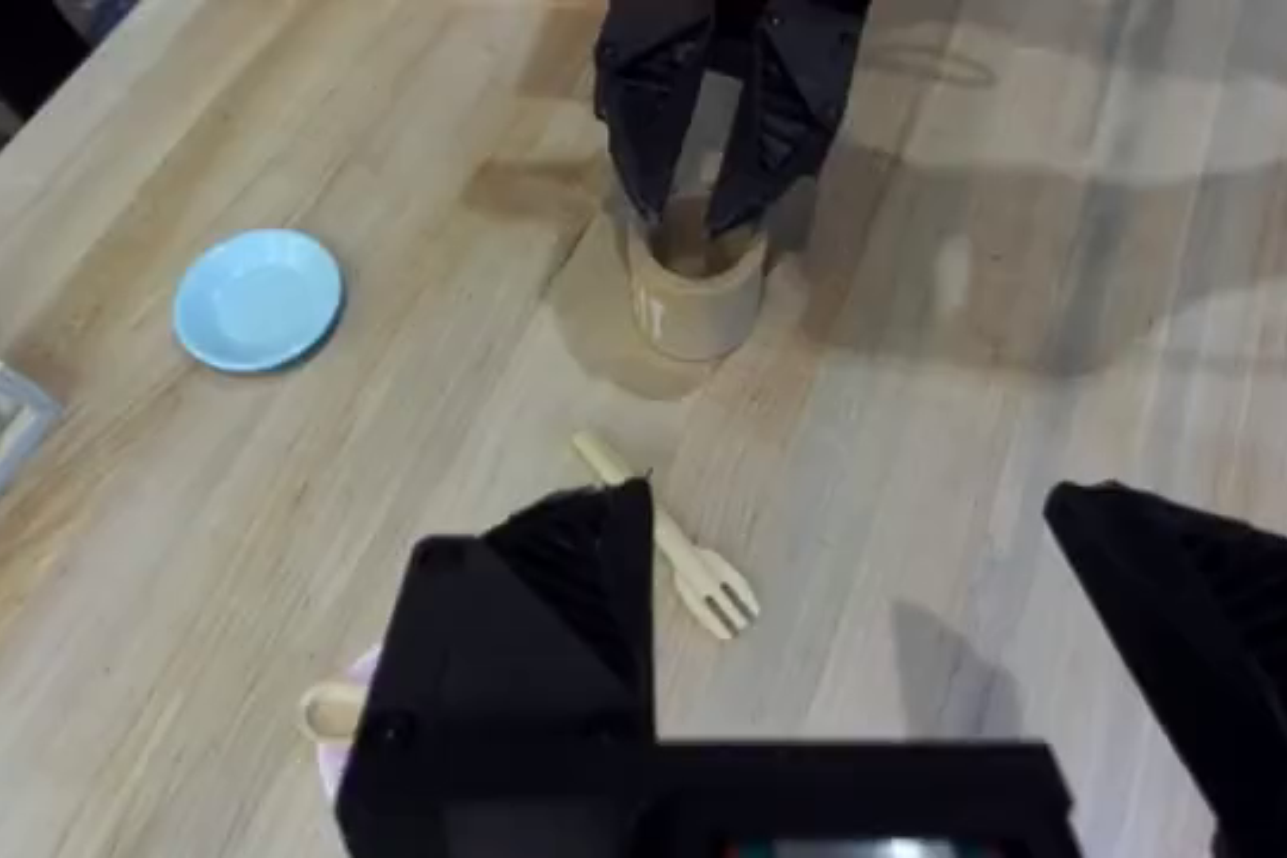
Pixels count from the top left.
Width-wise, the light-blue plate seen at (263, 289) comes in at 80 millimeters.
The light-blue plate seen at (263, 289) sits 424 millimeters from the camera.
